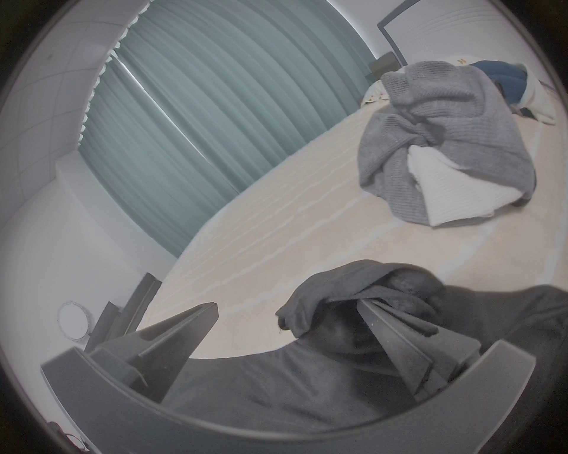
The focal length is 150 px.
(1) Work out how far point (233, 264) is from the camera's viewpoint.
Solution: 32.9 cm
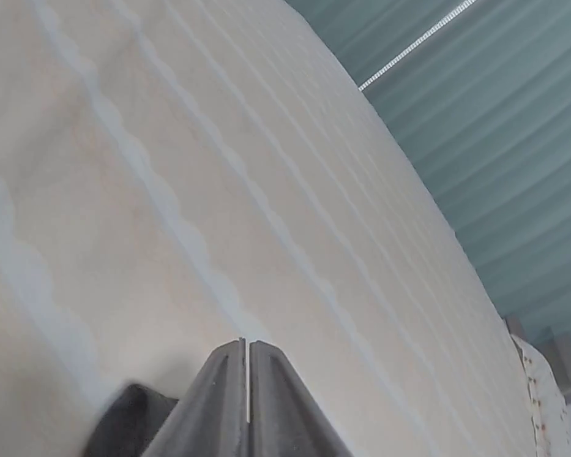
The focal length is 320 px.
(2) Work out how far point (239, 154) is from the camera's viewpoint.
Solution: 23.0 cm
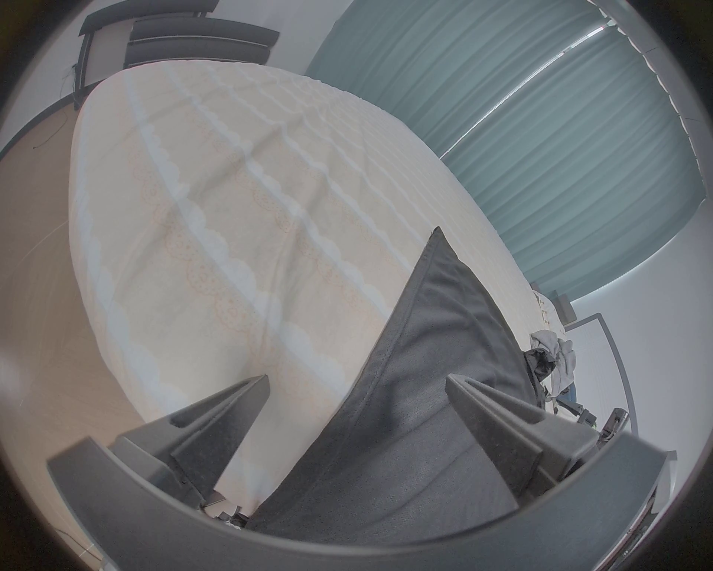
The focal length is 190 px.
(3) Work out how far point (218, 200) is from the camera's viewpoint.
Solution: 11.8 cm
